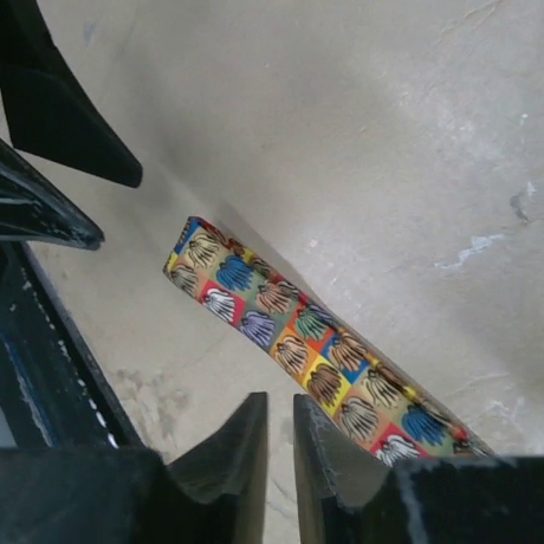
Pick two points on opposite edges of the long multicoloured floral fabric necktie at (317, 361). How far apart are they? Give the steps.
Physical size ≈ 3.5 cm
Endpoints: (299, 383), (346, 328)
Size in the image = √((346 − 299)² + (383 − 328)²) = 72 px
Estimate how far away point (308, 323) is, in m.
0.244
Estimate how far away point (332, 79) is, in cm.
24.9
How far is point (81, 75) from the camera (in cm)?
39.1
